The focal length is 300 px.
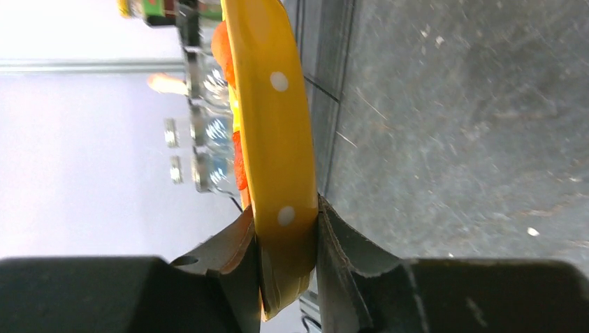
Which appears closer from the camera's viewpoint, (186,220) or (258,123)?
(258,123)

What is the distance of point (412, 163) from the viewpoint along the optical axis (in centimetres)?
37.5

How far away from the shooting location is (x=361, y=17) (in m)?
0.436

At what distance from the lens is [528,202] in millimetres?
252

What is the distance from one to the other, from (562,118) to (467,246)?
151 millimetres

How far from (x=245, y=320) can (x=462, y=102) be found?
304 millimetres

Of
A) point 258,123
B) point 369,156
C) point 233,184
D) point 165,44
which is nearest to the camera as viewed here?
point 258,123

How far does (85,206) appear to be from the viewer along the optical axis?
0.743 metres

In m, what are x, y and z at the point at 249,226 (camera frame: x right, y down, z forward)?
(-0.015, 0.020, 0.103)

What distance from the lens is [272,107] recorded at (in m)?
0.101

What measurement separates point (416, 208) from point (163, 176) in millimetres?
671

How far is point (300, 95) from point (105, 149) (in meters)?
0.845

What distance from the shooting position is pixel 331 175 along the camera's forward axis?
58.9cm

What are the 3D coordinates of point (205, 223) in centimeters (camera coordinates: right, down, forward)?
(-24.5, 15.7, 82.4)

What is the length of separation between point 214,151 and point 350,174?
235 mm

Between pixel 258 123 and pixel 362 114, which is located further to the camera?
pixel 362 114

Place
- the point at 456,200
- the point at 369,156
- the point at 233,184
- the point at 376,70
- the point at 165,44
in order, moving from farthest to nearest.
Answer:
the point at 165,44 > the point at 233,184 > the point at 369,156 > the point at 376,70 > the point at 456,200

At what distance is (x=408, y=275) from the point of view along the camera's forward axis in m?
0.033

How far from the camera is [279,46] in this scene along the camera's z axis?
104mm

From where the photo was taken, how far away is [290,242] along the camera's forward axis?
0.109 m

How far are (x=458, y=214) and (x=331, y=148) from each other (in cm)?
28.3

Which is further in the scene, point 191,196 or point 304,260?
point 191,196

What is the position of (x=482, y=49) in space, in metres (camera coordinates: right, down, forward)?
(0.170, -0.106, 0.272)
